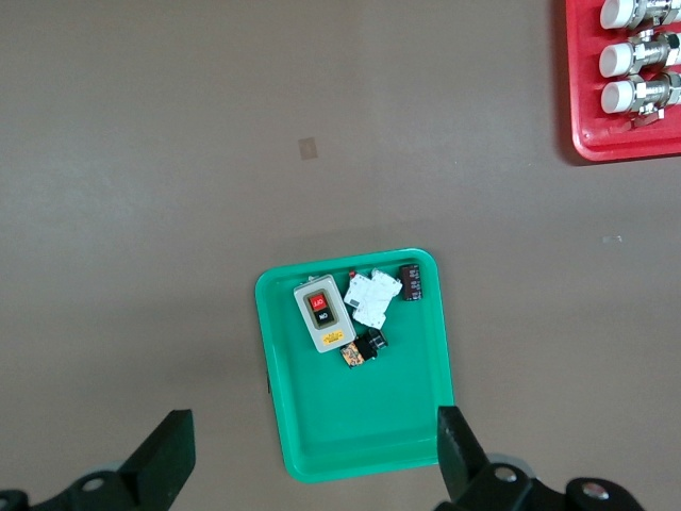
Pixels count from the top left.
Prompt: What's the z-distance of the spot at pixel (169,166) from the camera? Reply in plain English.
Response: The spot at pixel (169,166) sits 591 mm from the camera.

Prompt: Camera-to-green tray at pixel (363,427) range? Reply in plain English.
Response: In this image, the depth of the green tray at pixel (363,427) is roughly 639 mm.

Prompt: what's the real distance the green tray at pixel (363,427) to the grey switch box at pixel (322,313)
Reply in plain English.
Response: Taking depth into account, the green tray at pixel (363,427) and the grey switch box at pixel (322,313) are 208 mm apart.

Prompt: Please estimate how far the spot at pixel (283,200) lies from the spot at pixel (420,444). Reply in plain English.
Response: The segment joining the spot at pixel (283,200) and the spot at pixel (420,444) has a length of 428 mm.

